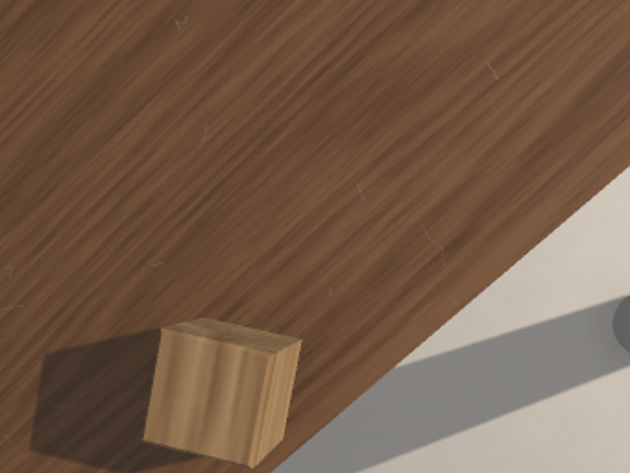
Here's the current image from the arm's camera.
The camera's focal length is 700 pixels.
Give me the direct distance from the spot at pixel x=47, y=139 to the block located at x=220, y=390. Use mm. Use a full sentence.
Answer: distance from the spot at pixel x=47, y=139 to the block located at x=220, y=390 is roughly 92 millimetres
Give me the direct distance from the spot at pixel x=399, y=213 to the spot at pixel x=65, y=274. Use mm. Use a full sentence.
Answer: distance from the spot at pixel x=399, y=213 to the spot at pixel x=65, y=274 is roughly 97 millimetres
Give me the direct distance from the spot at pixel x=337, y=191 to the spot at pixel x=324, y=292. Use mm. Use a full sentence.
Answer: distance from the spot at pixel x=337, y=191 to the spot at pixel x=324, y=292 is roughly 27 millimetres
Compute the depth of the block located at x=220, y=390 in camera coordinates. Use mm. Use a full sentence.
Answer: Along the camera's viewing axis, the block located at x=220, y=390 is 165 millimetres out.
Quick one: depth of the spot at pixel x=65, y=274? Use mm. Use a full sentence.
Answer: Looking through the camera, the spot at pixel x=65, y=274 is about 206 millimetres away.
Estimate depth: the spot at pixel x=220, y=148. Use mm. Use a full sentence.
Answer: The z-distance from the camera to the spot at pixel x=220, y=148 is 197 millimetres.
